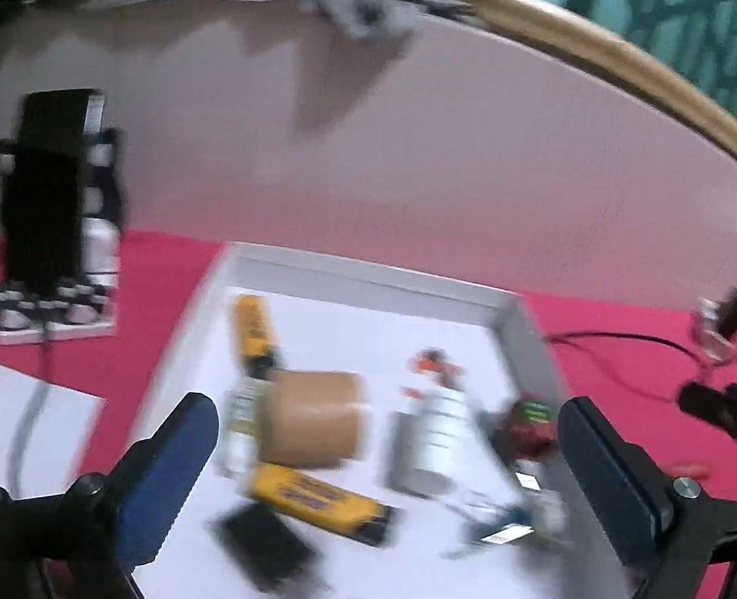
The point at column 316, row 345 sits 31 cm from the camera.
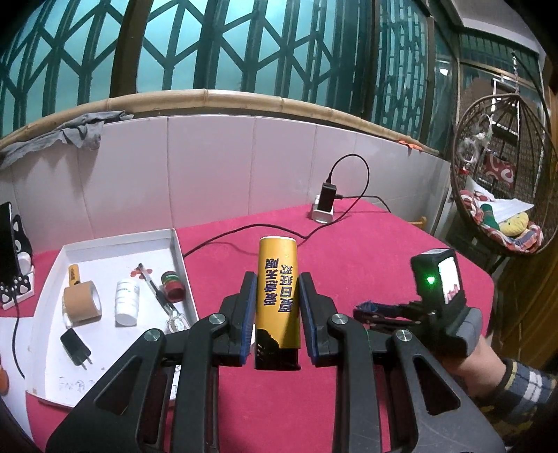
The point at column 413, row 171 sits 105 cm from the camera.
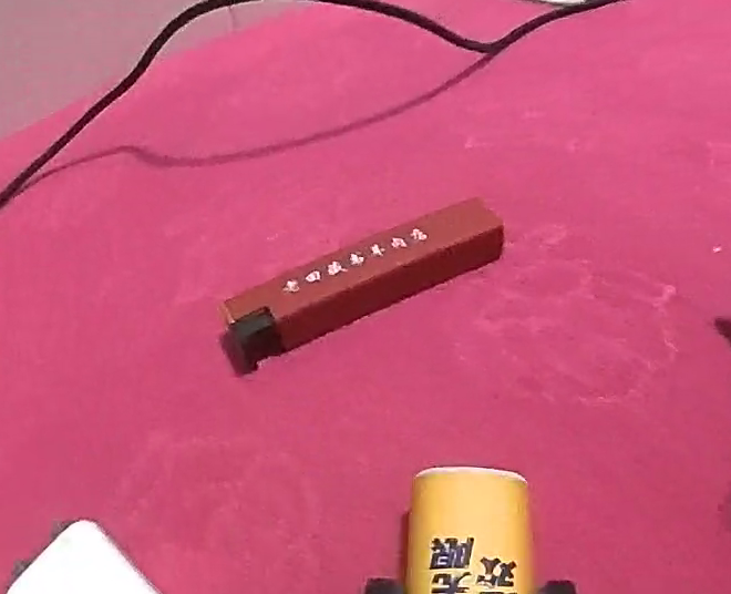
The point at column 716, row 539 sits 12 cm from the camera.
